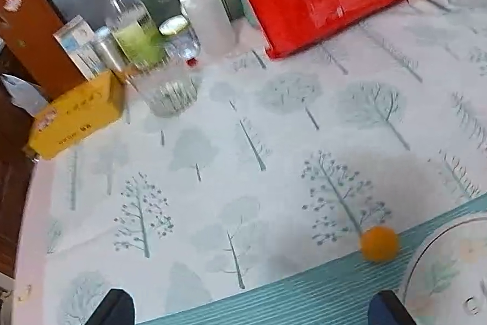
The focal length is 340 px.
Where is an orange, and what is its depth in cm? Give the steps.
Pixel: (378, 243)
Opposite edges: (379, 225), (379, 262)
Size in the image = 262 − 225 = 37 px
True size ≈ 3.3 cm
Depth = focal length × true size ÷ size in the image = 340 × 3.3 ÷ 37 = 30.3 cm
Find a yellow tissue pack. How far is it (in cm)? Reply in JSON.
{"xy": [91, 106], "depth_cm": 50.4}
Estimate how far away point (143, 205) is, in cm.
41.9
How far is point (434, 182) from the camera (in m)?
0.324
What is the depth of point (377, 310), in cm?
10.9
